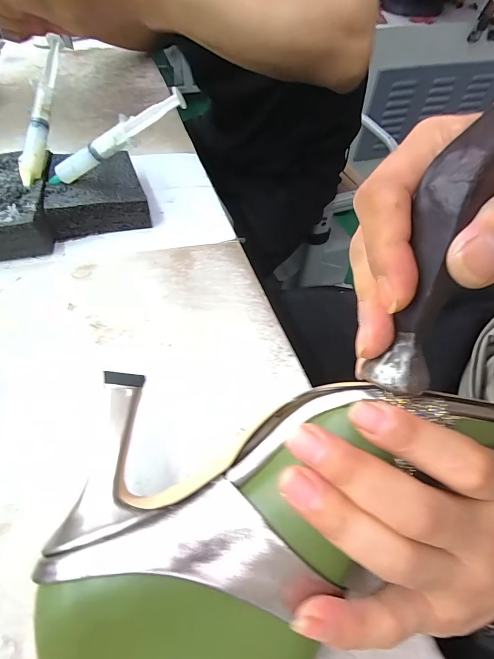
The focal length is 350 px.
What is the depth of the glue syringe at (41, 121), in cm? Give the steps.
Opposite edges: (61, 43), (26, 188)
True size: about 13.8 cm
Size in pixels = sqrt((61 - 26)^2 + (188 - 43)^2) = 149 px
Depth = focal length * true size / size in pixels = 350 * 13.8 / 149 = 32.4 cm
